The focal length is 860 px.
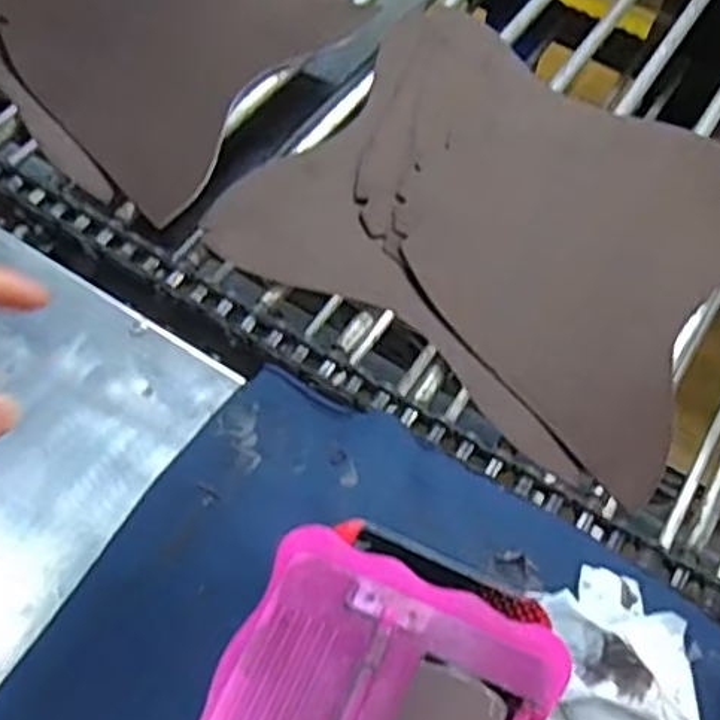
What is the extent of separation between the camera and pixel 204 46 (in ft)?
2.213

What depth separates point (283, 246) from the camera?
1.805ft

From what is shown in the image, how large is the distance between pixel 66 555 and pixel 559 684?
0.255 m

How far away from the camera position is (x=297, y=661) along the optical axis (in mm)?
278

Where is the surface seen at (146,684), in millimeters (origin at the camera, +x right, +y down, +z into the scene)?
(-97, 147, 385)

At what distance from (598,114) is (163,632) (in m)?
0.479

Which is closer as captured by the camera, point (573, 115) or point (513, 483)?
point (513, 483)

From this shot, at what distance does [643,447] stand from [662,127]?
10.96 inches

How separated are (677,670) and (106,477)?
30.0 cm

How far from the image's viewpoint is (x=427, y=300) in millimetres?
529

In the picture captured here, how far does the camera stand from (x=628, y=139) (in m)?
0.628

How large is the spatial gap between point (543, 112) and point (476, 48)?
7.9 centimetres

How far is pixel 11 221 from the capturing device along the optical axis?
565 millimetres

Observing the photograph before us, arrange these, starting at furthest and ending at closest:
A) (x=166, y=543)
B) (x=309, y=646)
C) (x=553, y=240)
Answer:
(x=553, y=240) > (x=166, y=543) > (x=309, y=646)

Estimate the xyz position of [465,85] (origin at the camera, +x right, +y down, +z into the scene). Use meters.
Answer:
(0.079, -0.204, 0.642)

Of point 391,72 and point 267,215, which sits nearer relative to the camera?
point 267,215

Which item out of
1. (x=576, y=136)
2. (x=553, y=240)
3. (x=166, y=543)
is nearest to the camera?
(x=166, y=543)

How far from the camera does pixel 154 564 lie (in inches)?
16.07

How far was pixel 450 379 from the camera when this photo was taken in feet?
1.682

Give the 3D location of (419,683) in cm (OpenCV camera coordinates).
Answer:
(1.9, 10.5, 27.6)

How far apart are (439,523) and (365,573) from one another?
0.149m

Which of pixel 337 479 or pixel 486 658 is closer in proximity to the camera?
pixel 486 658

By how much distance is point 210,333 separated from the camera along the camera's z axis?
0.525 meters
